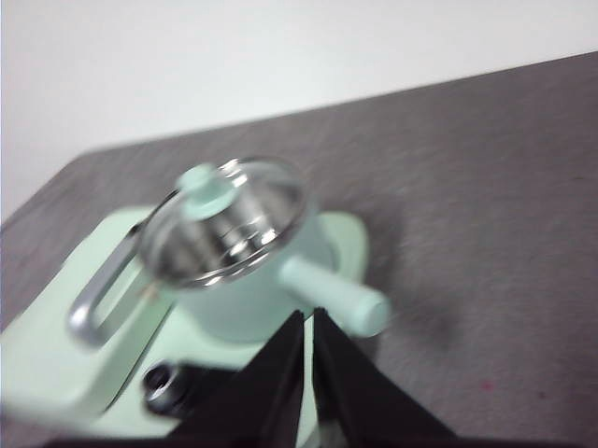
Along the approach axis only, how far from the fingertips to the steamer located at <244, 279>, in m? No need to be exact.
0.17 m
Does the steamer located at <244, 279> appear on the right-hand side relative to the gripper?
no
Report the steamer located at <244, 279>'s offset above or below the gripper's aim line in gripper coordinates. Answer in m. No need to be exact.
0.08 m down
